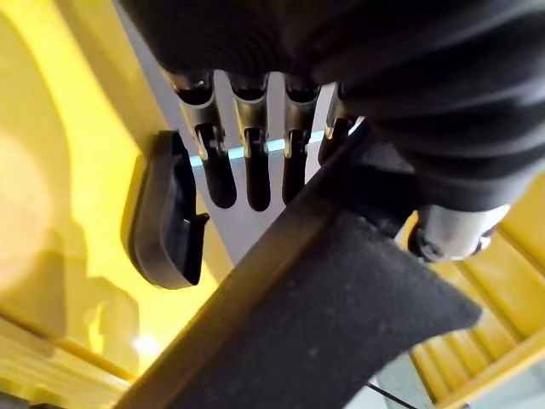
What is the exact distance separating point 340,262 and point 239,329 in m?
0.032

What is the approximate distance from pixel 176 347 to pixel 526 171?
9.8 cm

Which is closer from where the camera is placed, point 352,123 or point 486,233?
point 486,233

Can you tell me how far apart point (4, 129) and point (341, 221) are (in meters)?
0.238

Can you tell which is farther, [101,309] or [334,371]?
[101,309]

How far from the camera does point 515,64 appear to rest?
0.139 feet

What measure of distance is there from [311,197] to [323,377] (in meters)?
0.049

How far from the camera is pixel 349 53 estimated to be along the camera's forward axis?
0.049 metres

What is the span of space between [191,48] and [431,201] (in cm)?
6.8

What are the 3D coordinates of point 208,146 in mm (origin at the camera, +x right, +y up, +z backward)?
(-38, 39, -145)

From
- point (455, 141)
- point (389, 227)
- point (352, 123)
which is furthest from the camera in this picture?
point (352, 123)

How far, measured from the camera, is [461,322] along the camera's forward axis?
69mm

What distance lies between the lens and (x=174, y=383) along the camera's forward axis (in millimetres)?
73

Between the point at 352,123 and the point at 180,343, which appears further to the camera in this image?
the point at 352,123

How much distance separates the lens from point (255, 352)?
0.071 meters

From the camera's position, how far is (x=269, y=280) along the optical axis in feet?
0.237

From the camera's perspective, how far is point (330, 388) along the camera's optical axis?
71 mm

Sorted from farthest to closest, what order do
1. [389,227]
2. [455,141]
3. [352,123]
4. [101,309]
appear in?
1. [101,309]
2. [352,123]
3. [389,227]
4. [455,141]

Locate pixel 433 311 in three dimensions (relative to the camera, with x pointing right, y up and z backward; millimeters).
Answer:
(40, -24, -69)

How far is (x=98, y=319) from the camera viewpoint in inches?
9.07

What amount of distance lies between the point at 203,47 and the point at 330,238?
55mm

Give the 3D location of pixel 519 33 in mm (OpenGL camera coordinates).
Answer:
(37, 29, -40)

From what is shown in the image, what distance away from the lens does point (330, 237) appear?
72 millimetres
